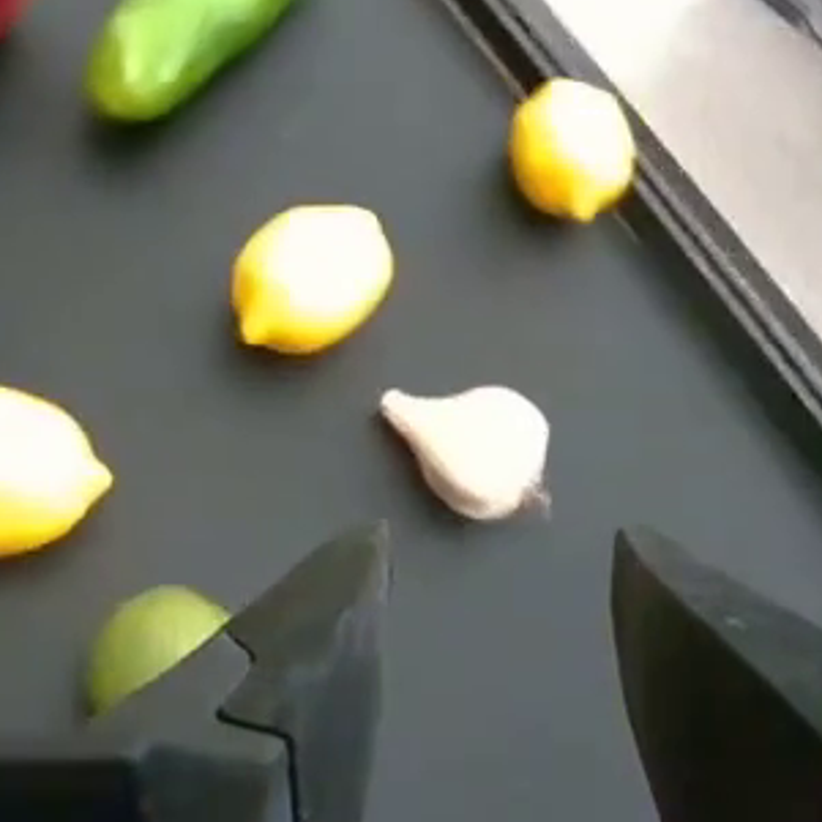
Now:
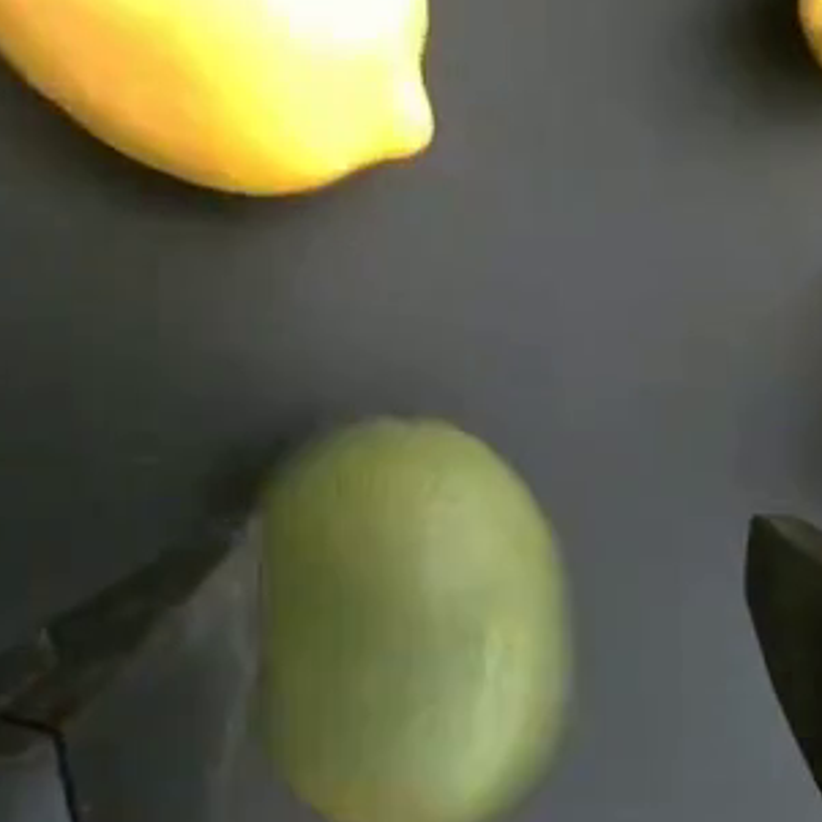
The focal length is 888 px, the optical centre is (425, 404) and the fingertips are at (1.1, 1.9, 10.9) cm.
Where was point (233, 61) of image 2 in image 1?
[16, 493]
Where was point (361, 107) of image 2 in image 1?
[79, 481]
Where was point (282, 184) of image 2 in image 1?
[61, 529]
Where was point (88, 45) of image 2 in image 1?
out of view
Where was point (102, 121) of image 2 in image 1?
out of view
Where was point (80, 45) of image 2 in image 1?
out of view
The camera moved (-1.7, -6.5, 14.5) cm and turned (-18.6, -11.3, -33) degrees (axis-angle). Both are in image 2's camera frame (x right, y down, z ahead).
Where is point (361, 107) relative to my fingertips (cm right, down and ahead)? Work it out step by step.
In image 1: (79, 481)
Lens distortion: small
With the camera's turn undone = (79, 481) rotated by (18.6, 11.3, 33) degrees = (343, 52)
Disparity in y = 52 - 107 = -55 px
Pixels from centre = 52 - 404 = -352 px
Depth = (focal length · move down - pixels from centre · move ahead) / disparity = (888 · (-6.5) - (-352) · 14.5) / (-55) = (-5772 - (-5104)) / (-55) = -668 / (-55) = 12.1 cm
Right of the camera = (x - centre x) · depth / focal length = (361 - 425) · 12.1 / 888 = -0.9 cm
Down from the camera = (y - centre y) · depth / focal length = (107 - 404) · 12.1 / 888 = -4.0 cm
From the fingertips = (right, down, depth) - fingertips = (-0.9, -4.0, 12.1) - (1.1, 1.9, 10.9) = (-2.0, -5.9, 1.2) cm
Between the fingers? no
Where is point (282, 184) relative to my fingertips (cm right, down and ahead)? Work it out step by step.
In image 1: (61, 529)
Lens distortion: small
With the camera's turn undone = (61, 529) rotated by (18.6, 11.3, 33) degrees = (307, 86)
Disparity in y = 86 - 184 = -98 px
Pixels from centre = 86 - 404 = -318 px
Depth = (focal length · move down - pixels from centre · move ahead) / disparity = (888 · (-6.5) - (-318) · 14.5) / (-98) = (-5772 - (-4611)) / (-98) = -1161 / (-98) = 11.8 cm
Right of the camera = (x - centre x) · depth / focal length = (282 - 425) · 11.8 / 888 = -1.9 cm
Down from the camera = (y - centre y) · depth / focal length = (184 - 404) · 11.8 / 888 = -2.9 cm
From the fingertips = (right, down, depth) - fingertips = (-1.9, -2.9, 11.8) - (1.1, 1.9, 10.9) = (-3.0, -4.8, 0.9) cm
Between the fingers? no
